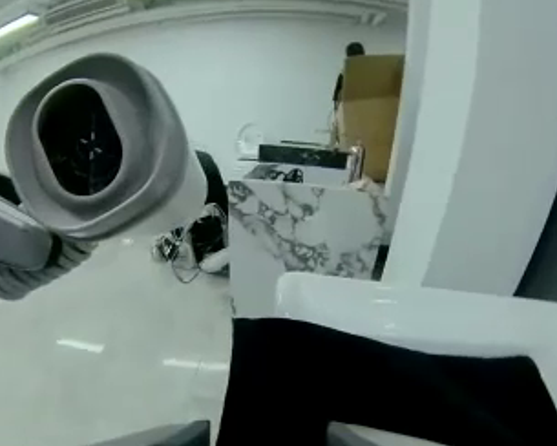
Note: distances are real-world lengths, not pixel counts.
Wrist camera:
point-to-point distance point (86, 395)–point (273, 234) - 1135 mm
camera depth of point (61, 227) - 86 mm
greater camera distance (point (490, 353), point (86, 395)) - Point (86, 395)
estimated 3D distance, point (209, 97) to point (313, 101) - 1432 mm
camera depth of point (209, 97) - 3850 mm
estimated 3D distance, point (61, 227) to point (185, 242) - 2129 mm
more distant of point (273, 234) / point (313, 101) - Point (313, 101)
